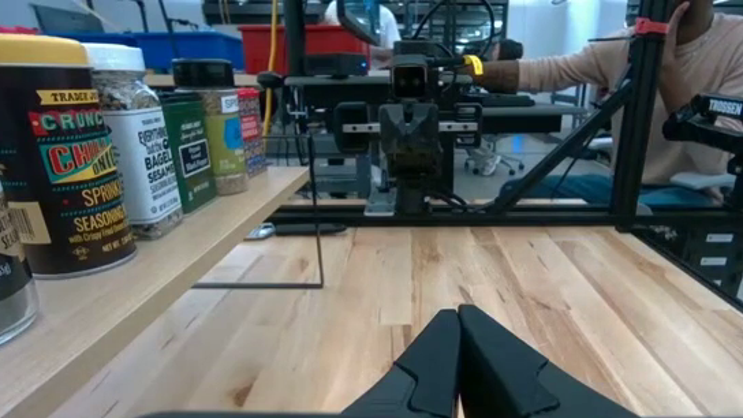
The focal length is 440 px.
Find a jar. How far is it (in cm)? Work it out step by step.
Location: (127, 97)
Edges: (114, 46), (163, 234)
Apparent span = √((163 - 114)² + (234 - 46)²) = 194 px
Actual span ≈ 10.7 cm
Depth = focal length × actual span / apparent span = 440 × 10.7 / 194 = 24.3 cm
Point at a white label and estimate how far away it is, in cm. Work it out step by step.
Location: (139, 138)
Edges: (132, 111), (158, 220)
Apparent span = √((158 - 132)² + (220 - 111)²) = 112 px
Actual span ≈ 6.4 cm
Depth = focal length × actual span / apparent span = 440 × 6.4 / 112 = 25.1 cm
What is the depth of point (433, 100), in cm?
60.5
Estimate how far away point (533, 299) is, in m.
0.522
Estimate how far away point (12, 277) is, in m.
0.163
